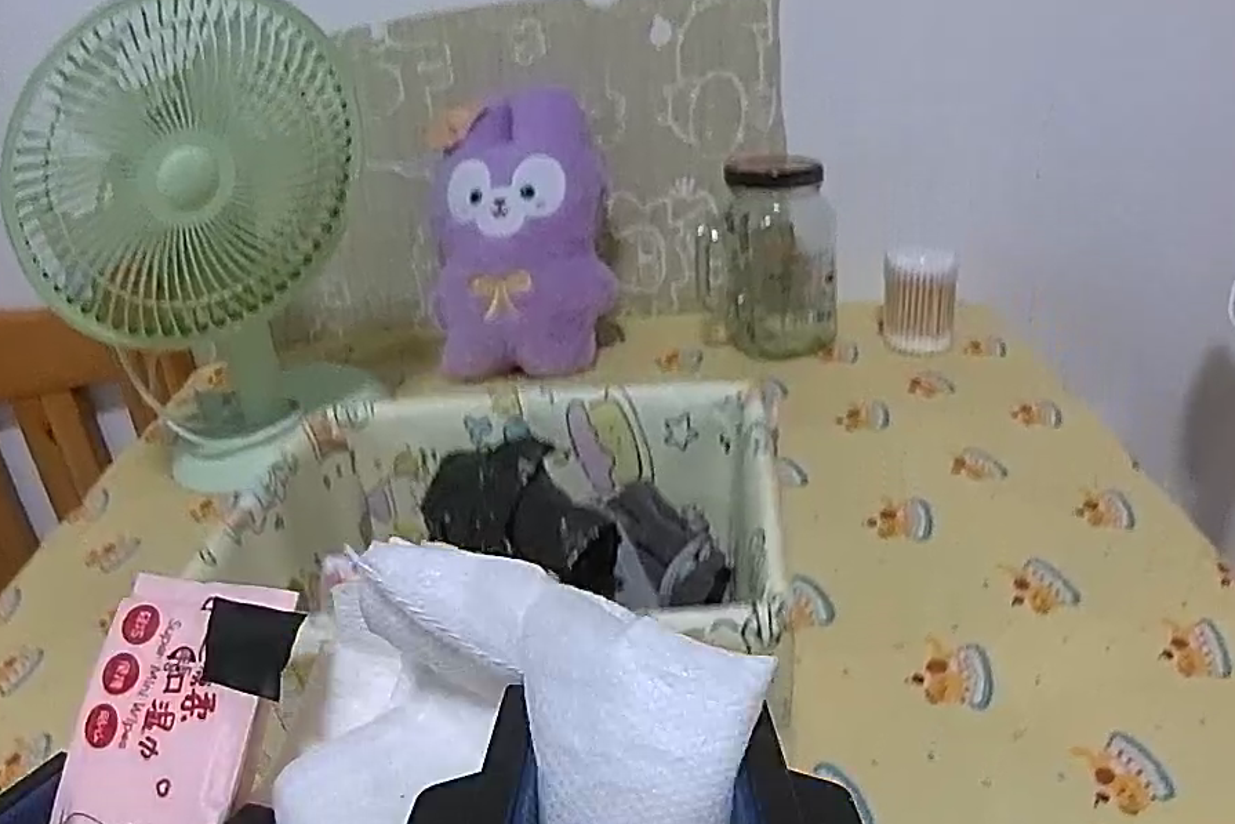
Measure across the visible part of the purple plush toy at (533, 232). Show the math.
Physical size ~ 12.1 cm
Edges: (436, 234), (598, 231)
Size in pixels = sqrt((598 - 436)**2 + (234 - 231)**2) = 162 px
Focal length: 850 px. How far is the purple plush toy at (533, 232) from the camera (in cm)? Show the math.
Distance from the camera = focal length * physical size / size in pixels = 850 * 12.1 / 162 = 63.5 cm
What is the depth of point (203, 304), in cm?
43.4
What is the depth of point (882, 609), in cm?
36.0
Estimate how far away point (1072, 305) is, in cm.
70.4
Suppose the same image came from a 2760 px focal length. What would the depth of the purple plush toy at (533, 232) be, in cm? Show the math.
Distance from the camera = focal length * physical size / size in pixels = 2760 * 12.1 / 162 = 206.1 cm
